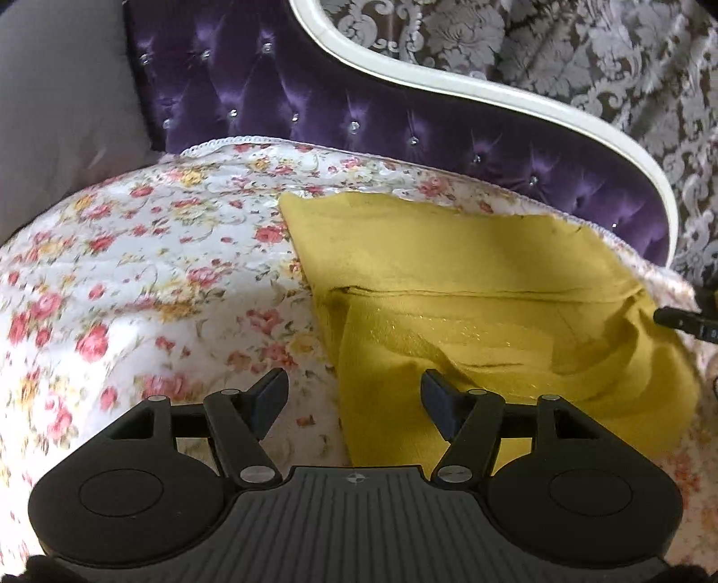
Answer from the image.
Range to the floral quilt near (134, 268)? I need it in metres. Roughly is fine. 0.20 metres.
Check whether the distance from the camera to pixel (597, 302) exceeds 0.47 metres. True or false? False.
Which sits in front relative to the camera, the mustard-yellow garment near (471, 286) or pixel (331, 397)? Pixel (331, 397).
Along the viewing direction, how far away is pixel (195, 168)? I need it in metres. Roughly is fine. 0.32 metres.
i need the depth for pixel (146, 209)
I need it in metres. Roughly is fine. 0.26 metres.
